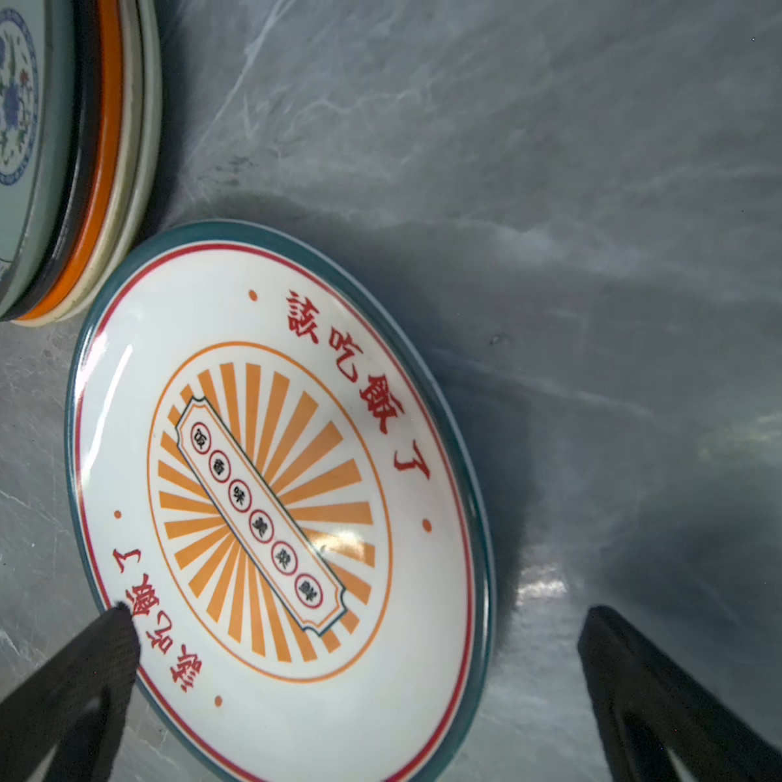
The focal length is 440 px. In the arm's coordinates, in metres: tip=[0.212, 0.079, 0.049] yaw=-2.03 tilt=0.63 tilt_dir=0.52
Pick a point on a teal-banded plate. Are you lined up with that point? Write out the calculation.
Teal-banded plate: pixel (282, 525)
Spot straight below the gripper: (411, 569)
Gap right in the image ≈ -0.046 m
Gap up in the image ≈ 0.000 m
Image right, in the arm's axes = (cos(yaw), sin(yaw)) = (cos(-2.03), sin(-2.03)) = (-0.443, -0.896)
Image up, in the arm's axes = (-sin(yaw), cos(yaw)) = (0.896, -0.443)
Move = gap right × image right + gap up × image up = -0.046 × (-0.443, -0.896) + 0.000 × (0.896, -0.443) = (0.020, 0.041) m
Goal = tip + move = (0.212, 0.079) + (0.020, 0.041) = (0.232, 0.120) m
Length of the move = √(0.020² + 0.041²) = 0.046 m
Lined up (within 0.02 m)? 0.046 ≥ 0.02, so no
